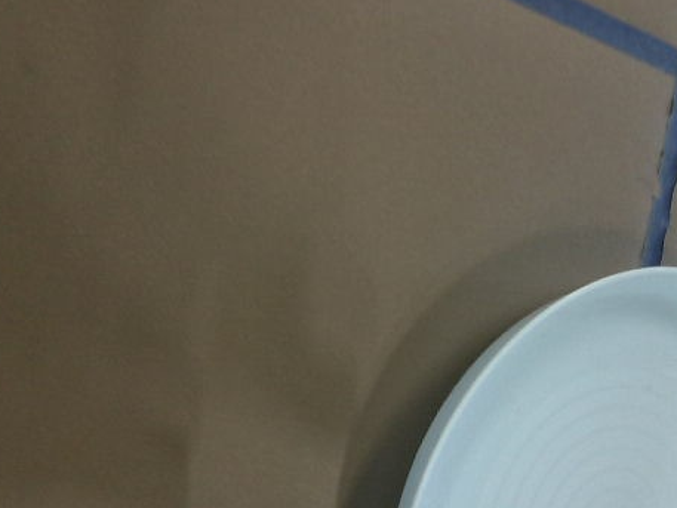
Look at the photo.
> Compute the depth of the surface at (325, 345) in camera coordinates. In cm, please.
Approximately 19.4 cm.
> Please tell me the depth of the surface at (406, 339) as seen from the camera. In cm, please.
Approximately 20.4 cm.
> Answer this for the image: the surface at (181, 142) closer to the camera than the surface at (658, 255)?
Yes.
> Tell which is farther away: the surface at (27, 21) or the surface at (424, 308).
The surface at (424, 308).
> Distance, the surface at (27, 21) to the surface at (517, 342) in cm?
Approximately 15.1 cm.
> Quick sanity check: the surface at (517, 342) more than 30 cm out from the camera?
No.
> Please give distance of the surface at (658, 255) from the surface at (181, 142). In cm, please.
Approximately 16.9 cm.
